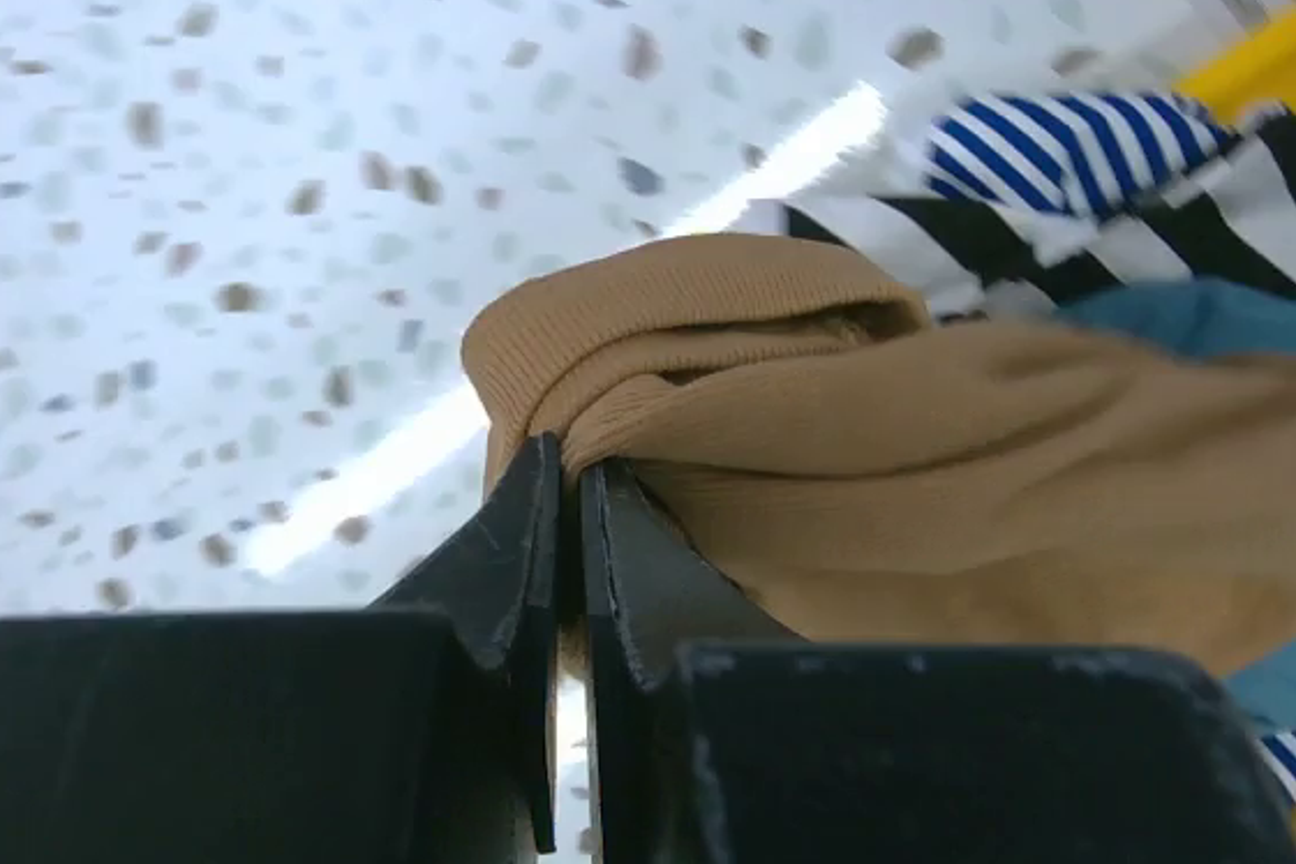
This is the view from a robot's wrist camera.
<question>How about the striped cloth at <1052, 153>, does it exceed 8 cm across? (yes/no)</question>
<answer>No</answer>
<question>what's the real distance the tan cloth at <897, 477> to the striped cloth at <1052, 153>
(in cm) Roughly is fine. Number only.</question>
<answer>17</answer>
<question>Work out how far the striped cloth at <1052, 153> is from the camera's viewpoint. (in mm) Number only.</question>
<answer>287</answer>
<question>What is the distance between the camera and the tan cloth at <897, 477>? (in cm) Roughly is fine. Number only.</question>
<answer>17</answer>
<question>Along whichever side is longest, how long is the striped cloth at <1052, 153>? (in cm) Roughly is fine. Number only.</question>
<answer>9</answer>
